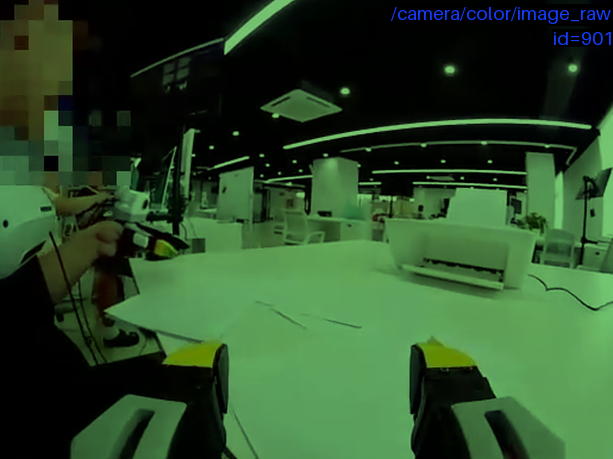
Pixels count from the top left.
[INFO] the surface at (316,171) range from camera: 5350 mm
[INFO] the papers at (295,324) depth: 336 mm
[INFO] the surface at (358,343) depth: 283 mm
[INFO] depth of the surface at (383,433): 133 mm
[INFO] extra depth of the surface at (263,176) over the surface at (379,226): 1200 mm
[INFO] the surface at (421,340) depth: 277 mm
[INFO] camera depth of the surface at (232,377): 203 mm
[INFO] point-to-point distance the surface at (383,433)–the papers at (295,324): 216 mm
